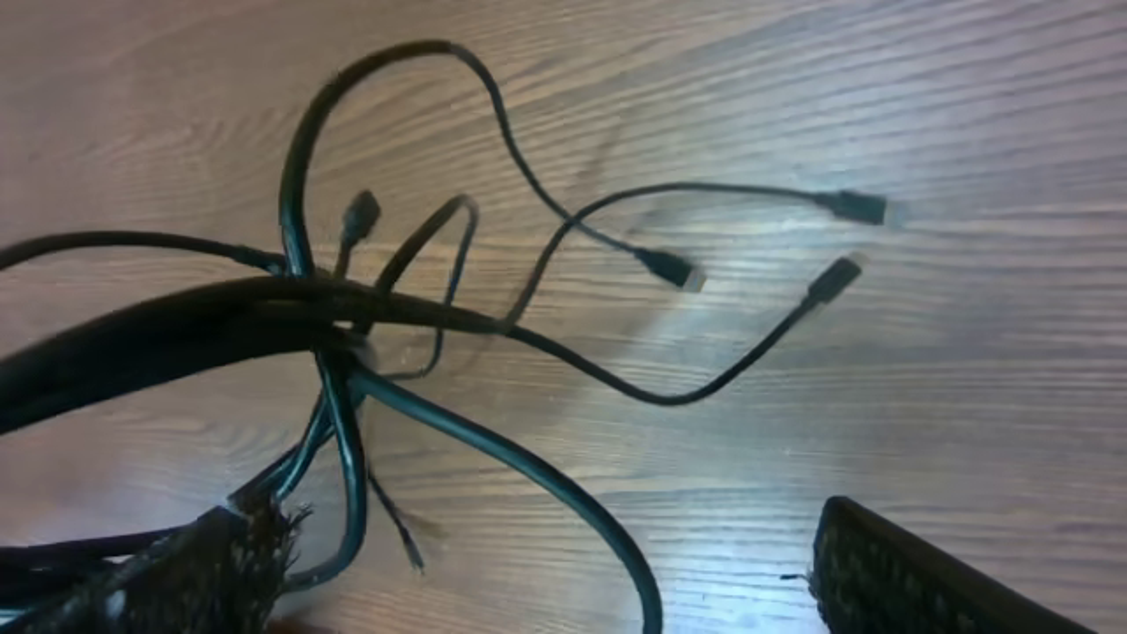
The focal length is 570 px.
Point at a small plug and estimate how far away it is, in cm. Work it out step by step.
Position in the image: (666, 265)
Opposite edges: (637, 249), (702, 284)
Size in pixels = sqrt((702 - 637)^2 + (284 - 249)^2) = 74 px
Physical size: about 4.8 cm
Distance from the camera = focal length * physical size / size in pixels = 570 * 4.8 / 74 = 37.0 cm
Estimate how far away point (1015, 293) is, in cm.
29.8
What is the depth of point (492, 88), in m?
0.406
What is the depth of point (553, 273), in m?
0.400
